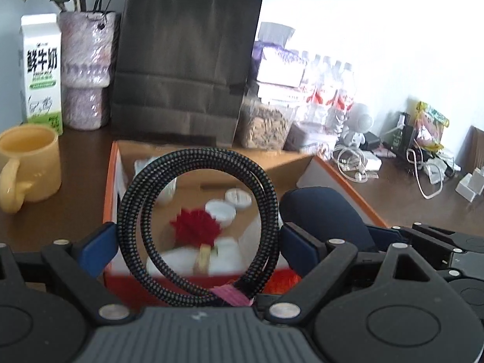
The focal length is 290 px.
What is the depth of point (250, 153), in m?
0.45
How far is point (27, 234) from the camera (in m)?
0.30
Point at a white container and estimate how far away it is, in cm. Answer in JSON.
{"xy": [40, 48], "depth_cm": 43.2}
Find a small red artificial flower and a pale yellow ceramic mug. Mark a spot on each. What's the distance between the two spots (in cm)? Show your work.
Small red artificial flower: pixel (196, 228), depth ≈ 32.3 cm
Pale yellow ceramic mug: pixel (18, 173), depth ≈ 31.6 cm
Gap across the image ≈ 23.2 cm
Depth gap = 32.3 - 31.6 = 0.7 cm
Distance = sqrt(gap across the image^2 + depth gap^2) = sqrt(23.2^2 + 0.7^2) = 23.2 cm
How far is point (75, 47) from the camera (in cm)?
47.8
